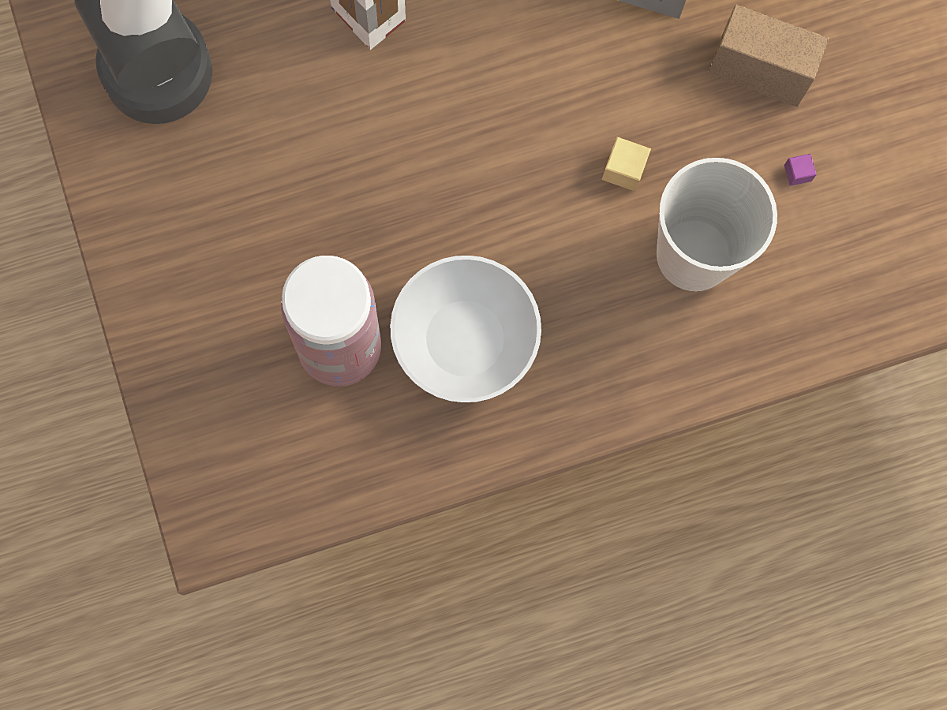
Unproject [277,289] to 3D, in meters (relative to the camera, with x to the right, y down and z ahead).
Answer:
(-0.146, -0.049, 1.157)

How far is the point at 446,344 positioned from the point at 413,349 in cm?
2.6

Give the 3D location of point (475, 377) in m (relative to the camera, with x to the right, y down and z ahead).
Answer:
(0.001, 0.016, 1.140)

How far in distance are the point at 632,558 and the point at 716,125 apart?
2.214ft

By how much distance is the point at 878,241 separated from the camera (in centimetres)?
117.6

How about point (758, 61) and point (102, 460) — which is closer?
point (758, 61)

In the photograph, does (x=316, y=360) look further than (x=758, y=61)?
No

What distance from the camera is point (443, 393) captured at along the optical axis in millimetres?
1116

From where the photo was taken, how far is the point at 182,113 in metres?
1.172

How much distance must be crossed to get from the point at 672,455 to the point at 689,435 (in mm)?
30

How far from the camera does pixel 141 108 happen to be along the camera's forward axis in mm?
1150

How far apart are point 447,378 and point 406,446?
58mm

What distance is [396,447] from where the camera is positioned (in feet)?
3.720

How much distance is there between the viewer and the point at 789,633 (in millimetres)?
1720

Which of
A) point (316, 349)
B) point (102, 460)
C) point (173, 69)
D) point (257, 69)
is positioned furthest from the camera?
point (102, 460)

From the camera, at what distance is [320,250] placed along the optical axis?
1.164m

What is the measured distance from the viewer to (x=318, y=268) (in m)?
1.007
